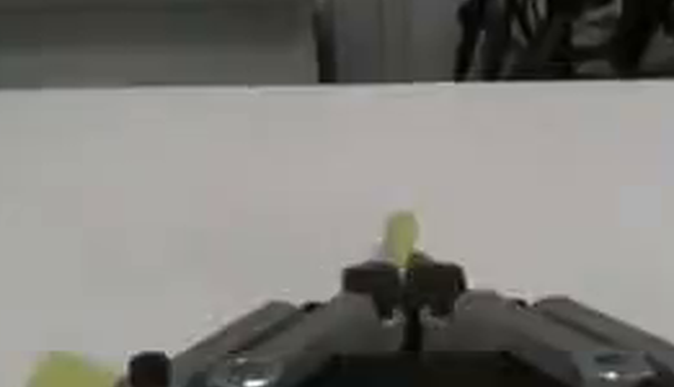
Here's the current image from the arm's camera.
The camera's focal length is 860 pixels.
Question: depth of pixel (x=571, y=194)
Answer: Maybe 0.323 m.

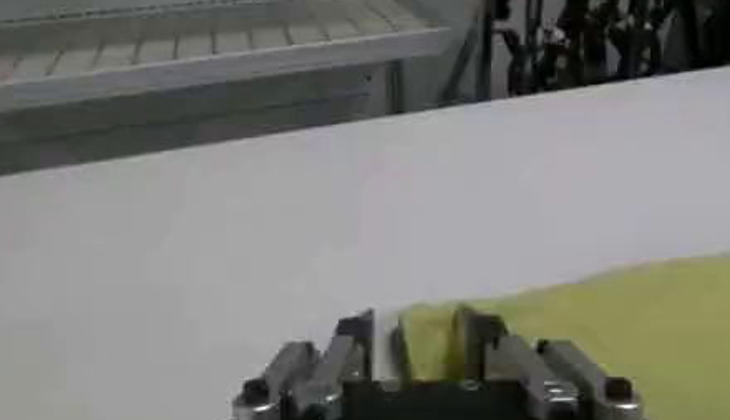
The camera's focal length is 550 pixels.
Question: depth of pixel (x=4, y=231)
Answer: Maybe 0.294 m.

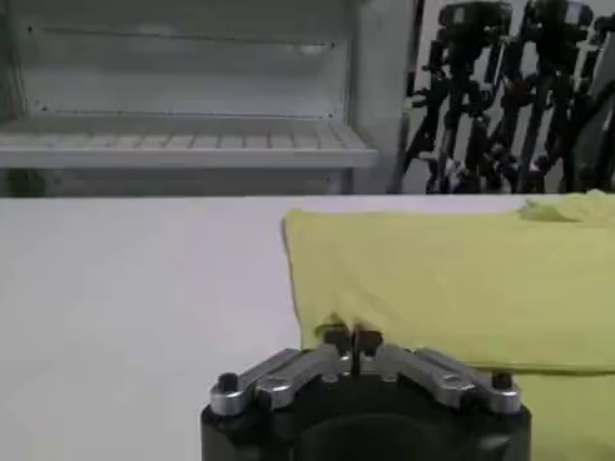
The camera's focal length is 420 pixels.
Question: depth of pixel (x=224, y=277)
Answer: Maybe 0.327 m.

